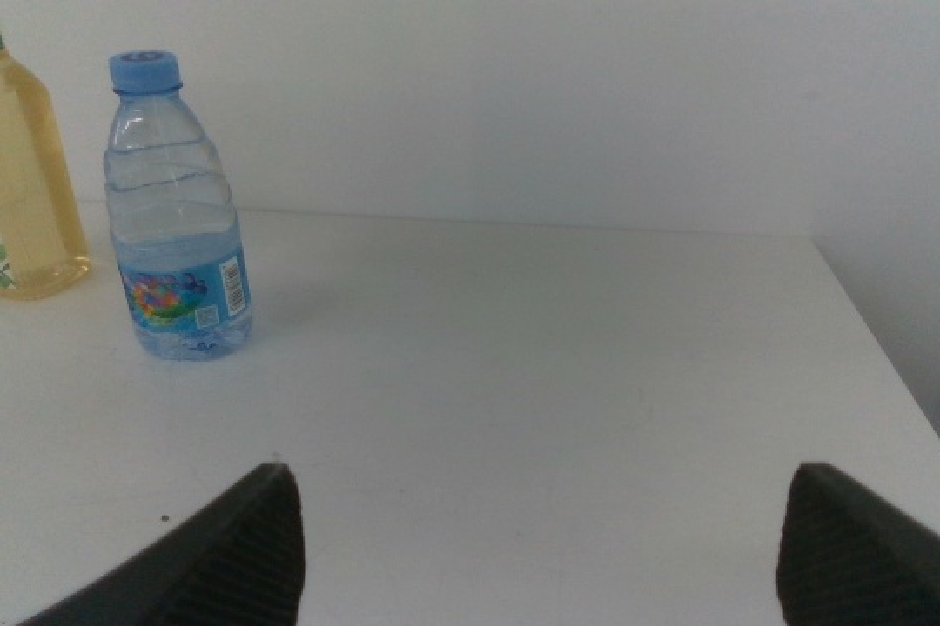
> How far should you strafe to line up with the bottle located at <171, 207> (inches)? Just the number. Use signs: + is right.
-7
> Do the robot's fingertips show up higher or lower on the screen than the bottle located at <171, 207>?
lower
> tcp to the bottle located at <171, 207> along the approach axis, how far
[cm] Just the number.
29
